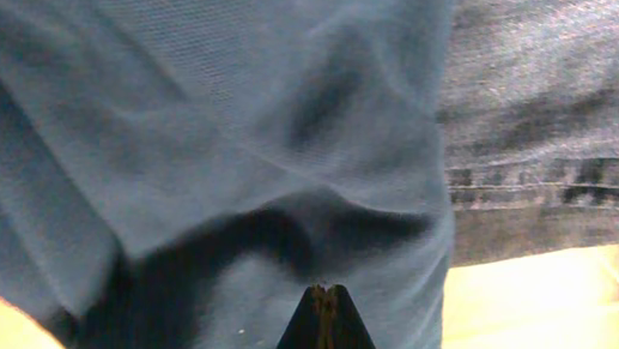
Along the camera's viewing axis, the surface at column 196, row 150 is 13.5 centimeters out.
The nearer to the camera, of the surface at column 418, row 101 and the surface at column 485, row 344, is the surface at column 418, row 101.
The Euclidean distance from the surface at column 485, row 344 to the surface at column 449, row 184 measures 23.1 centimeters.
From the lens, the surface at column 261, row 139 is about 13.1 centimeters away.
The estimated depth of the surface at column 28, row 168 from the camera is 13.7 centimeters.
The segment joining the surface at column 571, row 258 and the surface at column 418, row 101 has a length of 24.1 centimeters.
